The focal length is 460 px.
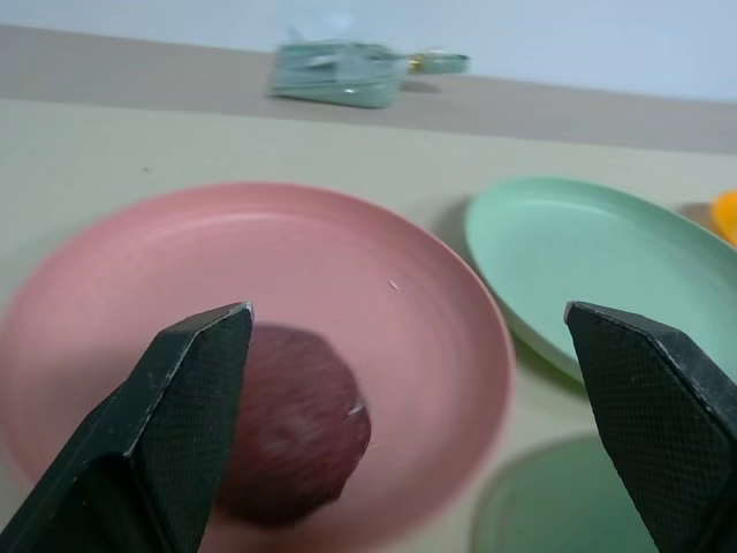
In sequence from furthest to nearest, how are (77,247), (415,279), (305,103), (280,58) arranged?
(280,58) → (305,103) → (415,279) → (77,247)

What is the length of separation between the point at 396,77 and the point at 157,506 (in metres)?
0.48

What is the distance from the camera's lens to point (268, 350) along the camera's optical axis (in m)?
0.13

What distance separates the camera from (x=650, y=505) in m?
0.07

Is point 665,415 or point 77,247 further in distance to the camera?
point 77,247

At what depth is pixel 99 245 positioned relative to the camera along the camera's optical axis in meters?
0.20

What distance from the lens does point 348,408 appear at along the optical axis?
14.0 cm

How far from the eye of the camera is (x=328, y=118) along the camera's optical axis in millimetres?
413

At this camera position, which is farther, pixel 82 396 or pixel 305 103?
pixel 305 103

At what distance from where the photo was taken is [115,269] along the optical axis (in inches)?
8.01

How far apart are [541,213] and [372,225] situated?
13.4 cm

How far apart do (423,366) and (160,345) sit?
0.14m

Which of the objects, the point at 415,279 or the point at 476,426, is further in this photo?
the point at 415,279

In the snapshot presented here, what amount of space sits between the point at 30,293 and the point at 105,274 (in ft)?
0.10

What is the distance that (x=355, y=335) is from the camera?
0.682ft

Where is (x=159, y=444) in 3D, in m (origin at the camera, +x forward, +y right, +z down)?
(0.063, -0.029, 0.023)

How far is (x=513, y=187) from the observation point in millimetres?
316

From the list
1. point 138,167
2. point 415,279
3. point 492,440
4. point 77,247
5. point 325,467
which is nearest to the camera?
point 325,467

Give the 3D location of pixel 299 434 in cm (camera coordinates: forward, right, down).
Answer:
(12.8, -1.9, 4.5)

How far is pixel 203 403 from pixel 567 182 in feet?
1.06

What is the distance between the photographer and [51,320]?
172 mm

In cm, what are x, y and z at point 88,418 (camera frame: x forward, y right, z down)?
(6.4, -4.0, 2.0)

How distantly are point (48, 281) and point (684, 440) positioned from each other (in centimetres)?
20.8
